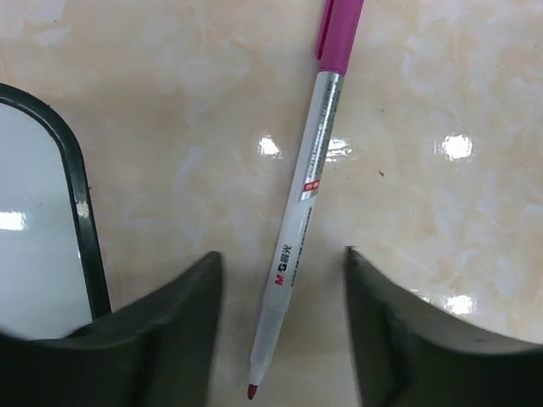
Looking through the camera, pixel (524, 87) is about 16 centimeters away.
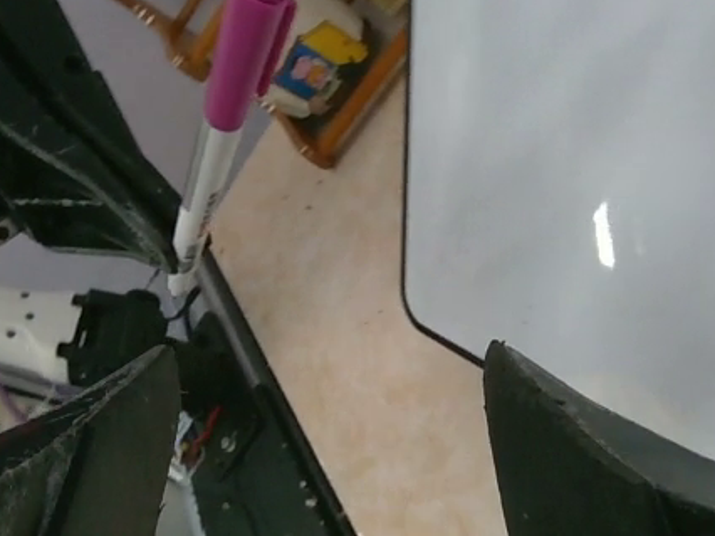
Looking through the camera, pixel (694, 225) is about 25 centimeters away.
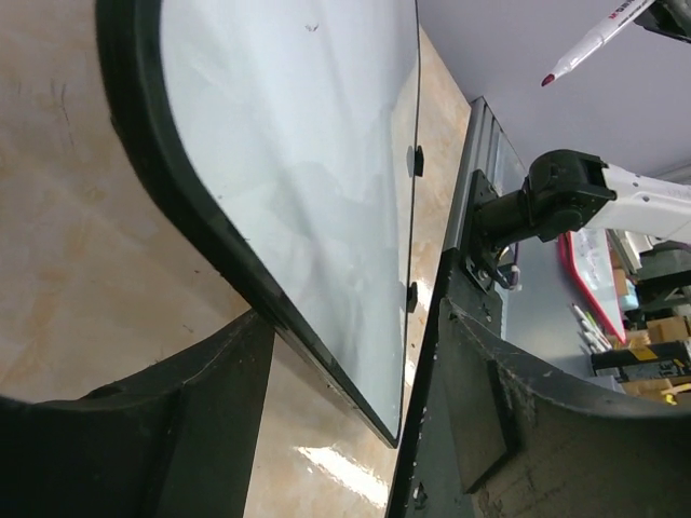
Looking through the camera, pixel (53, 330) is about 18 centimeters away.
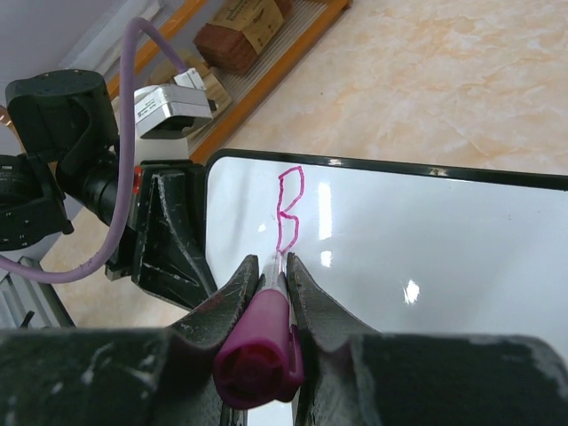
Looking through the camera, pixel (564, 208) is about 13 centimeters away.
